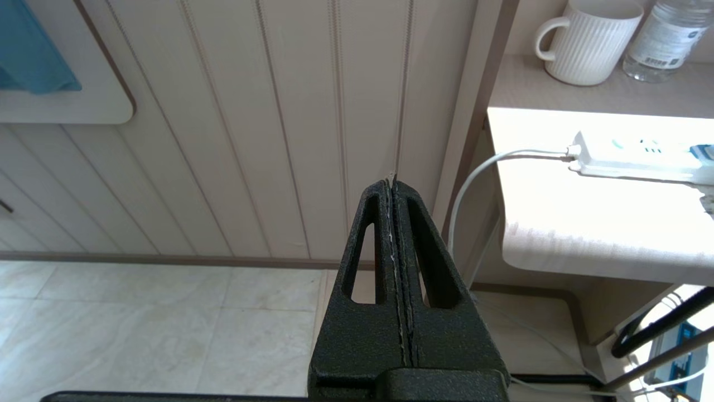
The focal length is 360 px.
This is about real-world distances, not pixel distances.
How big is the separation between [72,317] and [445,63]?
126.3 centimetres

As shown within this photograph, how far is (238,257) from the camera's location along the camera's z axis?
1151 millimetres

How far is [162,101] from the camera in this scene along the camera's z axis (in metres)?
0.716

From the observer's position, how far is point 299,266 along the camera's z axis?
1159 millimetres

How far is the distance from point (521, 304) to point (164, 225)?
1079mm

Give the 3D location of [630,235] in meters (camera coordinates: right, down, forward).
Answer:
(0.274, 0.031, 0.361)

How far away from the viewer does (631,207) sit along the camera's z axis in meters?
0.377

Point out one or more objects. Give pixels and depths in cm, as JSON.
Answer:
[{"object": "strip", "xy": [630, 159], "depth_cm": 38.9}]

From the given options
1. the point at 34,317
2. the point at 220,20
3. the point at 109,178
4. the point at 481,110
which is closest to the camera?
the point at 481,110

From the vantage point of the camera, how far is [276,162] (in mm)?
838

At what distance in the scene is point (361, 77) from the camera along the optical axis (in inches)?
26.07

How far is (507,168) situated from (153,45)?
0.623 metres

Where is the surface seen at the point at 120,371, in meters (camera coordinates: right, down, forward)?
(-0.655, 0.454, 0.971)

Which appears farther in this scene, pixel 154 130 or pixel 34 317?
pixel 34 317

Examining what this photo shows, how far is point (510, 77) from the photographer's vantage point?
541 mm

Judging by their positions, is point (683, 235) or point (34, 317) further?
point (34, 317)

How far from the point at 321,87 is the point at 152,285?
0.877m

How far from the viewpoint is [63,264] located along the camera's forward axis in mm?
1192
